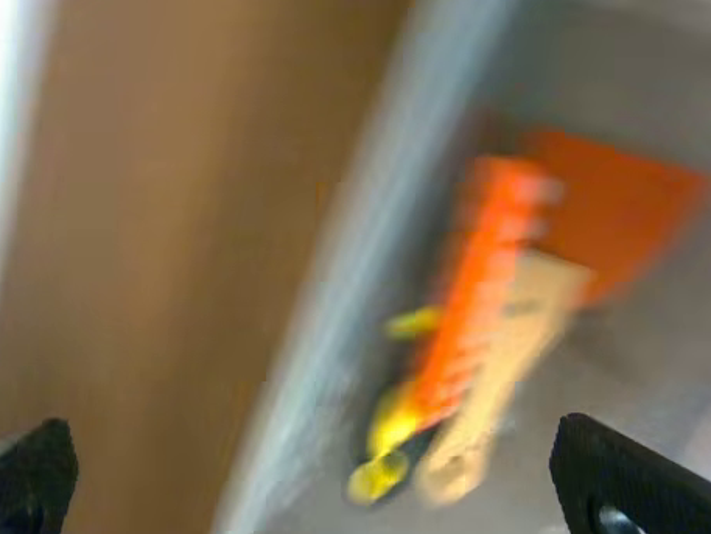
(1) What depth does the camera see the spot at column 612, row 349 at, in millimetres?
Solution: Its depth is about 246mm.
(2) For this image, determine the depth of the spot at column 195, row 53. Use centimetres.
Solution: Close to 26.9cm.
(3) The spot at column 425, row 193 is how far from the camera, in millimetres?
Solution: Maybe 254mm.
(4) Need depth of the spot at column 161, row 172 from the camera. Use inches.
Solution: Approximately 11.2in.
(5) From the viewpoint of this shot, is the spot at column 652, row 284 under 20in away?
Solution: yes
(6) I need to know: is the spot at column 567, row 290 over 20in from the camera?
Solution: no
